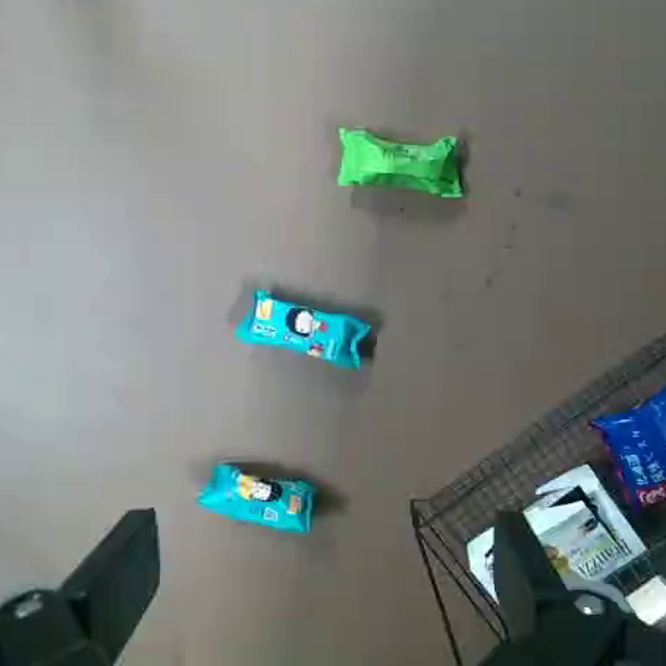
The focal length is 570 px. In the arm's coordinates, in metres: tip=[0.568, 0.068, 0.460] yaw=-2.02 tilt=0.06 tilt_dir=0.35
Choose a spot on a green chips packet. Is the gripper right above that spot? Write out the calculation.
Green chips packet: pixel (374, 160)
Where the gripper would land: (374, 336)
Gap right in the image: about 0.003 m
Gap up in the image: about 0.176 m
Image right, in the arm's axes = (cos(yaw), sin(yaw)) = (cos(-2.02), sin(-2.02)) = (-0.434, -0.901)
Image up, in the arm's axes = (-sin(yaw), cos(yaw)) = (0.901, -0.434)
Move = gap right * image right + gap up * image up = 0.003 * (-0.434, -0.901) + 0.176 * (0.901, -0.434) = (0.157, -0.079) m
Goal = tip + move = (0.568, 0.068) + (0.157, -0.079) = (0.725, -0.011) m
Length of the move = sqrt(0.157^2 + (-0.079)^2) = 0.176 m
Lined up (within 0.02 m)? 0.176 >= 0.02, so no
